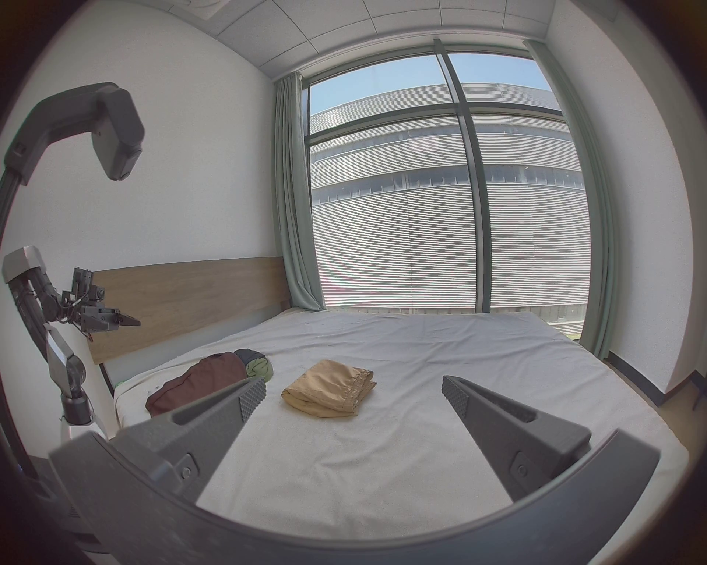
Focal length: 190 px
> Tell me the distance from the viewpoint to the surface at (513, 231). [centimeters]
About 109.3 centimeters
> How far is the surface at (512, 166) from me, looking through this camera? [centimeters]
About 102.5 centimeters
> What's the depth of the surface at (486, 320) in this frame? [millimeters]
About 1043 millimeters
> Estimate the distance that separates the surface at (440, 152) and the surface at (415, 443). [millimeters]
About 1804 millimeters
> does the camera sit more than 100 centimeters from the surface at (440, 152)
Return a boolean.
True
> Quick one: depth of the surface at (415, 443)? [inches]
About 13.6 inches
